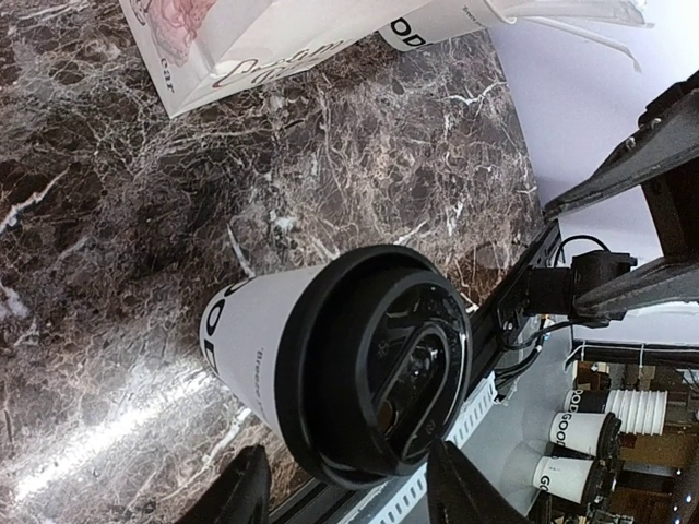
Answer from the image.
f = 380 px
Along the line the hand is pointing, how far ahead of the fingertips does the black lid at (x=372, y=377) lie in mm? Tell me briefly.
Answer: 19 millimeters more.
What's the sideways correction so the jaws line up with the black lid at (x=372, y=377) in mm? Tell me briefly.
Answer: About 7 millimeters right.
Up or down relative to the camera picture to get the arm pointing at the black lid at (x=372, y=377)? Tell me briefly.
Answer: In the picture, up.
